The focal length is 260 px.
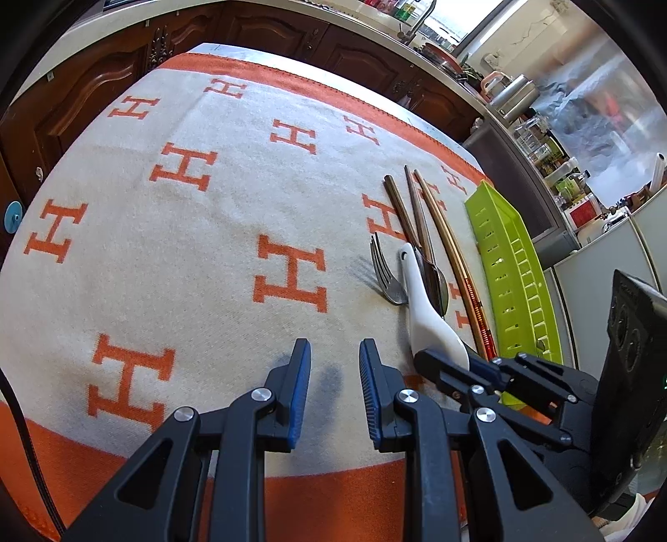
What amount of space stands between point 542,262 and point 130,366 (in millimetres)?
943

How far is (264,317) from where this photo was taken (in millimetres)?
137

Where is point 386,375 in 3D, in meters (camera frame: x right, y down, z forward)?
(0.021, 0.036, 0.093)

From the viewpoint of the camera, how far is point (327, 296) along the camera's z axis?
161 millimetres

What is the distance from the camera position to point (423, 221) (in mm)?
243

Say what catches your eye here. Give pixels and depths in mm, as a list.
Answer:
- cloth (187, 250): 131 mm
- spoon (421, 296): 166 mm

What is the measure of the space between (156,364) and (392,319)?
152mm

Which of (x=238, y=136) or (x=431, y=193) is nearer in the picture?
(x=238, y=136)

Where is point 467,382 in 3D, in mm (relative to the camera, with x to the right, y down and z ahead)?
(79, 59, 126)

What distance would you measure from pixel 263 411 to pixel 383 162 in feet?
0.906

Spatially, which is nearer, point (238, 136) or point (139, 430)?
point (139, 430)

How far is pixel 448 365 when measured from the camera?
13.7 centimetres

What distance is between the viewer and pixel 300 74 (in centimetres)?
30.8

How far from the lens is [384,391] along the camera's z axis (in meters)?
0.082

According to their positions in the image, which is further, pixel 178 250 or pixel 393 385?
pixel 178 250

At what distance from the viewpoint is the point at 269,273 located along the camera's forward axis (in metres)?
0.150

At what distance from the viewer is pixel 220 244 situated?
0.468ft

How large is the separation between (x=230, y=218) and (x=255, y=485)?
0.148 m
